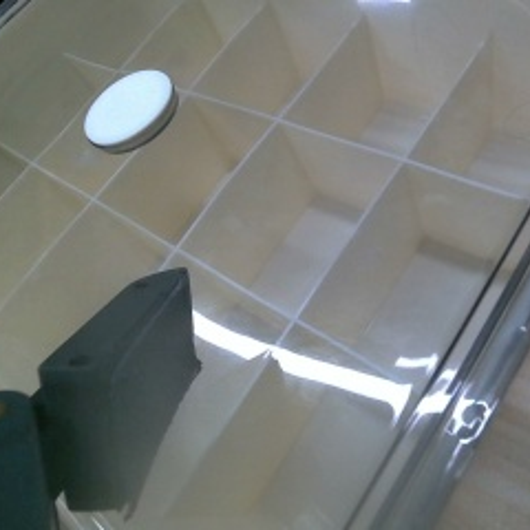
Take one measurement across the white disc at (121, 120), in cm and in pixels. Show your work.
Real size: about 3.4 cm
Endpoints: (96, 146), (166, 76)
Size in the image = sqrt((166 - 96)^2 + (146 - 76)^2) = 99 px
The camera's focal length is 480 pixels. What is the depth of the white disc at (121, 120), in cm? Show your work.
Distance from the camera = focal length * real size / size in the image = 480 * 3.4 / 99 = 16.5 cm
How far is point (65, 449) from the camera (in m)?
0.066
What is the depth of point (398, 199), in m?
0.166
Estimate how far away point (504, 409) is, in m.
0.159
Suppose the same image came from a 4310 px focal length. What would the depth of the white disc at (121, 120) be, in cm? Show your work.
Distance from the camera = focal length * real size / size in the image = 4310 * 3.4 / 99 = 148.0 cm
